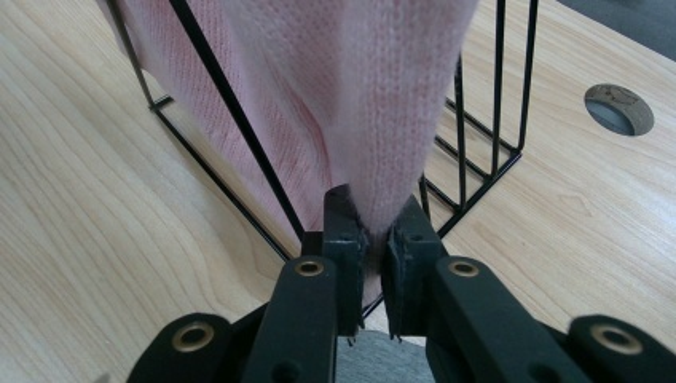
please estimate depth for the surface at 584,51
I need it in inches.
Looking through the camera, the surface at 584,51 is about 11.1 inches away.
which of the surface at 93,112 and the surface at 487,56 does the camera see from farther away
Of the surface at 93,112 and the surface at 487,56, the one farther from the camera is the surface at 487,56.
Estimate, in the real 3D scene, the distance from the surface at 437,288 to the surface at 566,190. I need it in inches.
The vector from the surface at 437,288 to the surface at 566,190 has a length of 7.8 inches.
Need the farther of the surface at 566,190 and the surface at 139,291 from the camera.
In this photo, of the surface at 566,190 and the surface at 139,291, the more distant one is the surface at 566,190.
How far from the camera would you say the surface at 437,288 is? I need it in inches.
The camera is separated from the surface at 437,288 by 2.7 inches.
the depth at the surface at 436,173? I need it in inches.
The distance from the camera to the surface at 436,173 is 8.6 inches.
What is the distance between the surface at 436,173 and the surface at 93,112, measured point to point? I need it in inches.
The distance from the surface at 436,173 to the surface at 93,112 is 9.0 inches.
How far is the surface at 584,51 away from the surface at 487,56? I need it in inches.
Measured in 3D, the distance from the surface at 584,51 to the surface at 487,56 is 3.3 inches.
